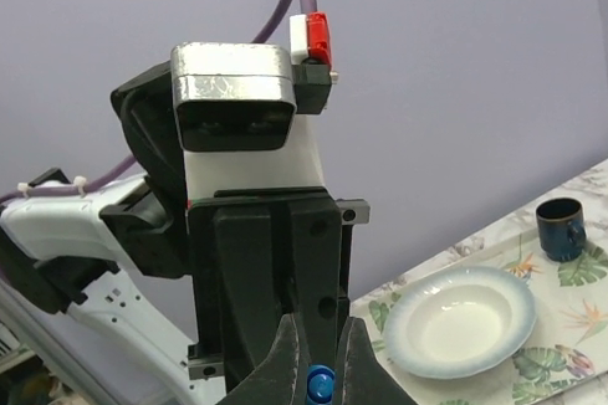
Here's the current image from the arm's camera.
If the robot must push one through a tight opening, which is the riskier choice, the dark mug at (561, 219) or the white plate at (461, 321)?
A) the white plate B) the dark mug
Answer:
A
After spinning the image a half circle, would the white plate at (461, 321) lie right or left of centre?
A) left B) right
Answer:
A
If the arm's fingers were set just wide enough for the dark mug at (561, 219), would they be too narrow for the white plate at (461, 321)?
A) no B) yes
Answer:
B
